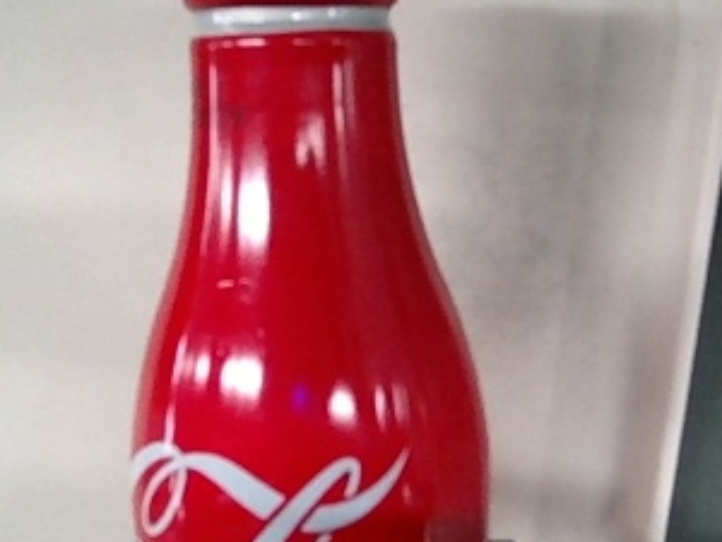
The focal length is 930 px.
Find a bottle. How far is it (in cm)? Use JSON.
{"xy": [309, 470], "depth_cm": 10.2}
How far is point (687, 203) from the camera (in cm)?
18.9
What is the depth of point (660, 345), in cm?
19.4
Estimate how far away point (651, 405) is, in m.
0.195
